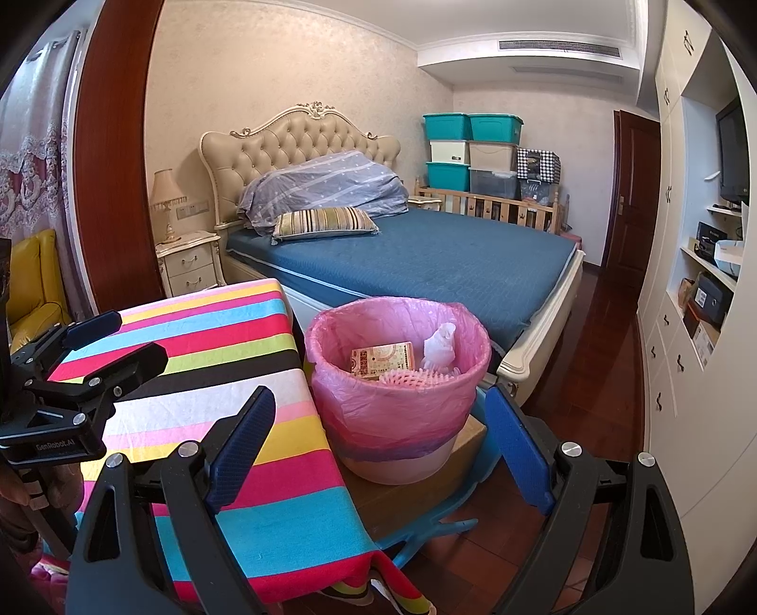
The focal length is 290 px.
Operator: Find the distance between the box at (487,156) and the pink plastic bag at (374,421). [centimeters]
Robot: roughly 331.3 cm
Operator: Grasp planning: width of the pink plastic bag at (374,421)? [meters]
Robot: roughly 0.204 m
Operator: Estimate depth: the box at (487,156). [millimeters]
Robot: roughly 2761 mm
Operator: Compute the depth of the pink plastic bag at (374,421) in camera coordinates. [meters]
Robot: roughly 0.292 m
